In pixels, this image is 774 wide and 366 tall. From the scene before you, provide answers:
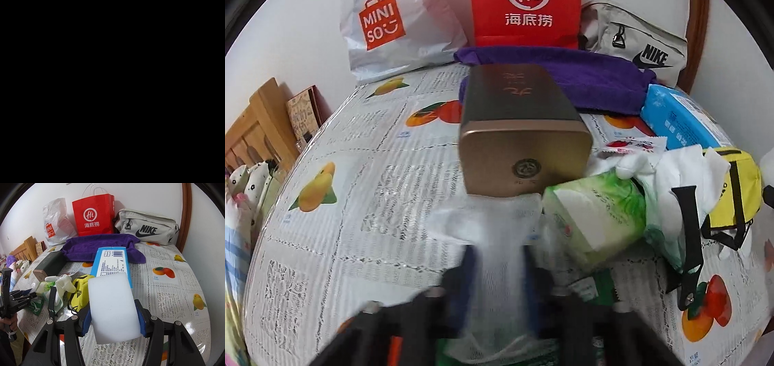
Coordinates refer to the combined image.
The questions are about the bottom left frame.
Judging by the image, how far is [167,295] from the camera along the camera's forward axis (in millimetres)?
197

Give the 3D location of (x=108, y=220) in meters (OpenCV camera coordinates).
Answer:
(-0.031, -0.315, 0.394)

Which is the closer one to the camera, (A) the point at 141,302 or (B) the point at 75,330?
(B) the point at 75,330

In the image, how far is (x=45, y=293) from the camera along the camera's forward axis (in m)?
0.175

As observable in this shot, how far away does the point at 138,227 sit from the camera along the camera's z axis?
378 mm

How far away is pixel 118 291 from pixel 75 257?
0.849ft

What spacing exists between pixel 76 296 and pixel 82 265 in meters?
0.153

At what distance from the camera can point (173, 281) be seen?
0.227m

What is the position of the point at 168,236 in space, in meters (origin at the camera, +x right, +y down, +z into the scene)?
(0.301, -0.234, 0.375)

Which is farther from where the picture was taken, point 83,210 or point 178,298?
point 83,210

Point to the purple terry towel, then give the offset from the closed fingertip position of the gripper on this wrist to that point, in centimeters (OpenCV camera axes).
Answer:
(101,245), offset (-6.4, -20.0, 26.5)

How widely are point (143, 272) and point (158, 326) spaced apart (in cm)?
21.6

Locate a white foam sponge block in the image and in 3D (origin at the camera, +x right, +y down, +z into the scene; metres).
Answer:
(114, 306), at (0.000, 0.032, 0.096)

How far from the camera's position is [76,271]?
27.7 centimetres

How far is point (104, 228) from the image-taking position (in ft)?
1.413

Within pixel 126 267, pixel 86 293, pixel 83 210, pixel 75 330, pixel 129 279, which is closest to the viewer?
pixel 75 330

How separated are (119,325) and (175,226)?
651 millimetres

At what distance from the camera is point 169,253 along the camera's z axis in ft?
1.150

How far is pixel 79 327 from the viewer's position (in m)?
0.066

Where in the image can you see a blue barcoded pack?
[112, 261]
